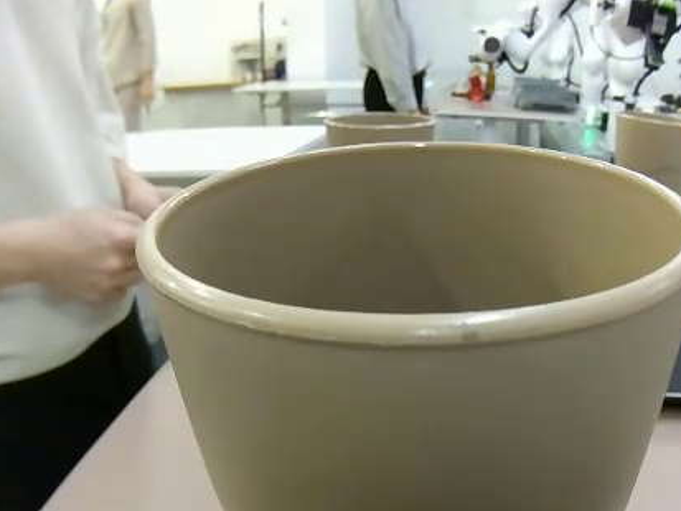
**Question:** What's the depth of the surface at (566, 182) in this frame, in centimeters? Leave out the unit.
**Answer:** 10.7

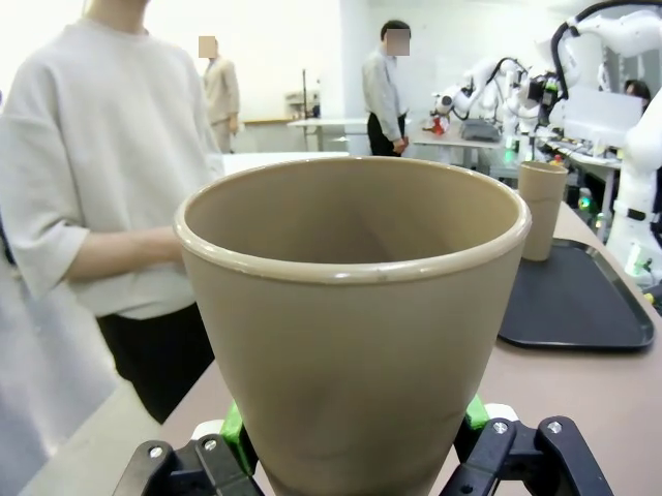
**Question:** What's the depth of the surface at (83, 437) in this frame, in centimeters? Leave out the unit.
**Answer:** 119.6

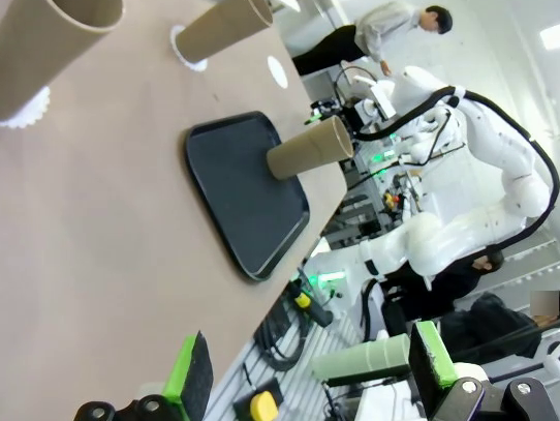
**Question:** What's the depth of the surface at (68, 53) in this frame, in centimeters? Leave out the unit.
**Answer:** 23.1

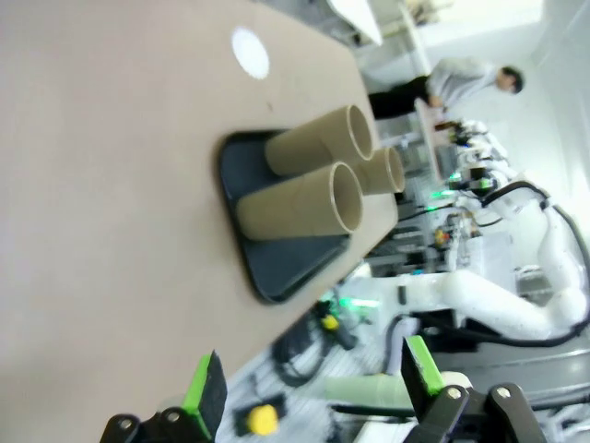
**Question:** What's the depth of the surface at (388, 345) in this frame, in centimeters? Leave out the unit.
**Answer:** 110.1

